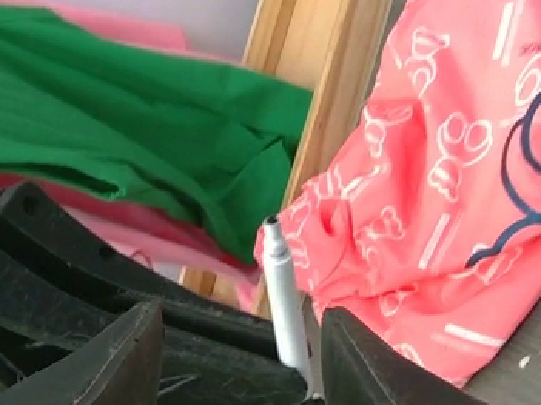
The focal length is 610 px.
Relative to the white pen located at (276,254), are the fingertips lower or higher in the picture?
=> In the picture, the fingertips appear lower than the white pen located at (276,254).
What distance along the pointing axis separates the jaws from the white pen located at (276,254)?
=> I'd say 0.025m.
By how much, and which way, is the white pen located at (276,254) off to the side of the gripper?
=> I'd say 0.010m to the right.
